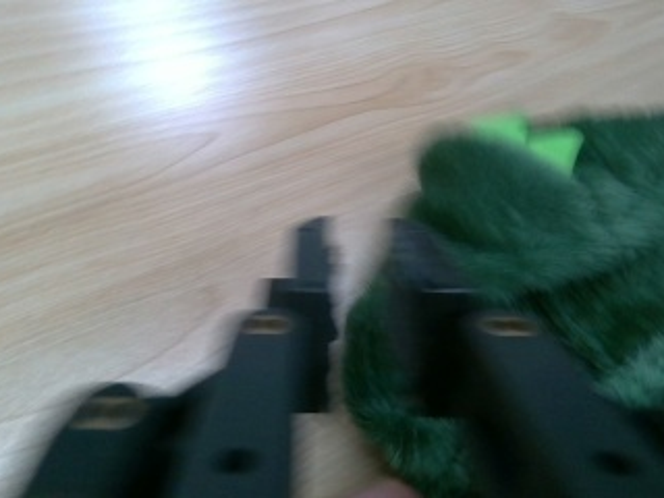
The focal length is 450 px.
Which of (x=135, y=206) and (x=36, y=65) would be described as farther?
(x=36, y=65)

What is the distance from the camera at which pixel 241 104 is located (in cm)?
18.6

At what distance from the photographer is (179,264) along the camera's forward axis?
0.146 m

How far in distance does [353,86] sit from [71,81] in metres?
0.118

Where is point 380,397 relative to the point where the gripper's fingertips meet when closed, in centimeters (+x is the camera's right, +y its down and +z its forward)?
(0.7, 2.9, -0.2)

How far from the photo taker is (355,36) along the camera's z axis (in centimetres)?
22.2

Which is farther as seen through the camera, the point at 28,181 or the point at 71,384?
the point at 28,181

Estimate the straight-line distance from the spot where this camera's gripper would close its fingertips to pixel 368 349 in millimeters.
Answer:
20

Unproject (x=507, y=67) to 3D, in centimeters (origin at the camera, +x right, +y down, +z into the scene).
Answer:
(8.8, -9.1, 22.9)

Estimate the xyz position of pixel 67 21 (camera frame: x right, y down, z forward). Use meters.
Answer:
(-0.117, -0.101, 0.193)

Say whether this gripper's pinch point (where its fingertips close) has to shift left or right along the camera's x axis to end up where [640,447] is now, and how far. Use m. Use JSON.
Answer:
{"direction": "right", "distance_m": 0.028}

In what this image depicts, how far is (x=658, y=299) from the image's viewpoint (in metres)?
0.127

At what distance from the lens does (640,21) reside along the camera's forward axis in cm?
27.4

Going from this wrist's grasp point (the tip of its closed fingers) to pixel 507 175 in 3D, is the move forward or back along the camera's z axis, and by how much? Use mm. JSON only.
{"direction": "forward", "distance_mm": 23}

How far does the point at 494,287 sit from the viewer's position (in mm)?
113

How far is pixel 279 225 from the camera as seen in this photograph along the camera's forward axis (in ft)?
0.524

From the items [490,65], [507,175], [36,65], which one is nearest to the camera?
[507,175]

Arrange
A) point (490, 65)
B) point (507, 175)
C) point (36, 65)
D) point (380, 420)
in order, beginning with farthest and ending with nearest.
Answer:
point (490, 65) > point (36, 65) > point (507, 175) > point (380, 420)

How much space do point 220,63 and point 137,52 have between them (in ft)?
0.117

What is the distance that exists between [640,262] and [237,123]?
145 mm

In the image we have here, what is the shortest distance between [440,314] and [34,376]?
11.3 centimetres

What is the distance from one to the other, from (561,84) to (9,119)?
0.811 ft

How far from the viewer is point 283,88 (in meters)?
0.195

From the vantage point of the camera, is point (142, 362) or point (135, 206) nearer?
point (142, 362)

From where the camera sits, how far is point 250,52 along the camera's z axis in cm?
20.3

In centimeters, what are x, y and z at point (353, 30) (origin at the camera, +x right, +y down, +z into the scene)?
(1.1, -10.9, 22.4)

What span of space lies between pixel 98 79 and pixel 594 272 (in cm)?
19.2
